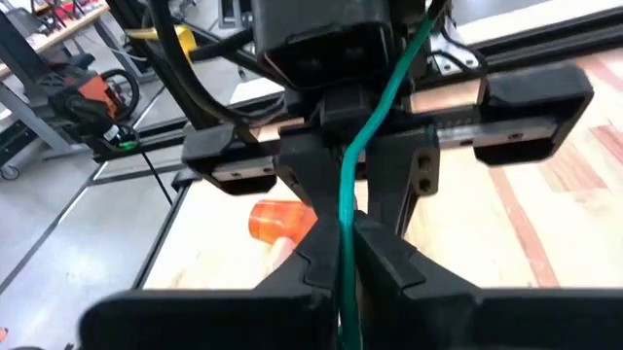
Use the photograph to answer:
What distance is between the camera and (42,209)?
2177 millimetres

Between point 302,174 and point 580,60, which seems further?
point 580,60

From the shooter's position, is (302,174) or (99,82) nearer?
(302,174)

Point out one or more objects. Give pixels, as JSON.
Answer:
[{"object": "thin green cord", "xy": [343, 185]}]

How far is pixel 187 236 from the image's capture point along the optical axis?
41.3cm

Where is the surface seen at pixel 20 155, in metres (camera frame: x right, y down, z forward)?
(-2.534, -0.158, 2.733)

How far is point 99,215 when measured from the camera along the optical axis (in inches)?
74.78

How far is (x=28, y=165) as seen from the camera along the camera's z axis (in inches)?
110.33

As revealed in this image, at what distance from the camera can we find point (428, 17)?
12.3 cm

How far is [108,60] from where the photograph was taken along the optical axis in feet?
10.56

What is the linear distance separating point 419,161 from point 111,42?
3831 millimetres

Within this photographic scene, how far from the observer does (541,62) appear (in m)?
0.43

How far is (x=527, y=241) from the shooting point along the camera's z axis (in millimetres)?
273

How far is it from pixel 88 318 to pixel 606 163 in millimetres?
410

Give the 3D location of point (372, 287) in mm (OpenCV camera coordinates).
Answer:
(15, 28, 77)

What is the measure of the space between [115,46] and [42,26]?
58.0 cm

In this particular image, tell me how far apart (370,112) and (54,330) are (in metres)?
1.84

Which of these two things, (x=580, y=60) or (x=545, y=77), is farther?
(x=580, y=60)
